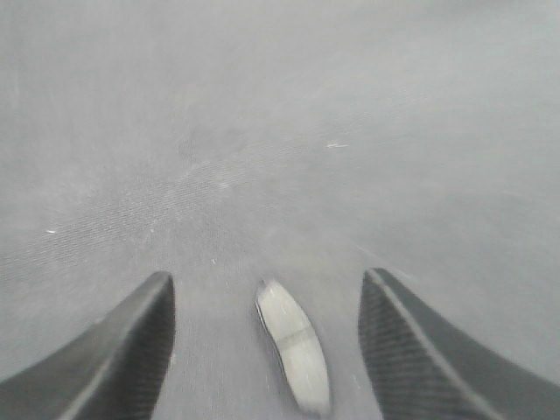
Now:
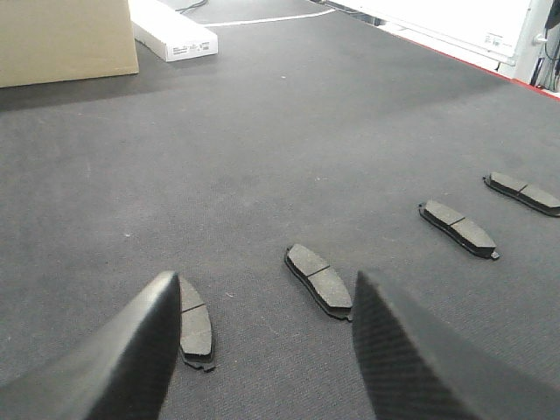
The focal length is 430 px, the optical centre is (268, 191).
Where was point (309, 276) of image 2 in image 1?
[280, 343]
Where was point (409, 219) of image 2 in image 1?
[445, 239]
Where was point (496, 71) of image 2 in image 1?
out of view
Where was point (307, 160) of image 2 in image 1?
[322, 105]
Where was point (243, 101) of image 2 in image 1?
out of view
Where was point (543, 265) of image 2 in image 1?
out of view
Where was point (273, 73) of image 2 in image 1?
out of view
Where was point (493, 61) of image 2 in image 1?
out of view
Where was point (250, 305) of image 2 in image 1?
[197, 380]
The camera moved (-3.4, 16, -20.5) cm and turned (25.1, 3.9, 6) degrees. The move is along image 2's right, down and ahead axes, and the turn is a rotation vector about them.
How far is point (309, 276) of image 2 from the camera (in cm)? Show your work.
Match in image 1: (280, 343)
Lens distortion: small
Without the rotation = (280, 343) rotated by (-25.1, -3.9, -6) degrees = (282, 612)
Parallax in y = 612 - 276 = 336 px
Pixels from centre = 612 - 191 = 421 px
Depth = (focal length * move down - pixels from centre * move ahead) / parallax = (430 * 16 - 421 * (-20.5)) / 336 = (6880 - (-8630.5)) / 336 = 15510.5 / 336 = 46.2 cm
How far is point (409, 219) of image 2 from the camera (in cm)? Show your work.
Match in image 1: (445, 239)
Lens distortion: small
Without the rotation = (445, 239) rotated by (-25.1, -3.9, -6) degrees = (450, 428)
Parallax in y = 428 - 219 = 209 px
Pixels from centre = 428 - 191 = 237 px
Depth = (focal length * move down - pixels from centre * move ahead) / parallax = (430 * 16 - 237 * (-20.5)) / 209 = (6880 - (-4858.5)) / 209 = 11738.5 / 209 = 56.2 cm
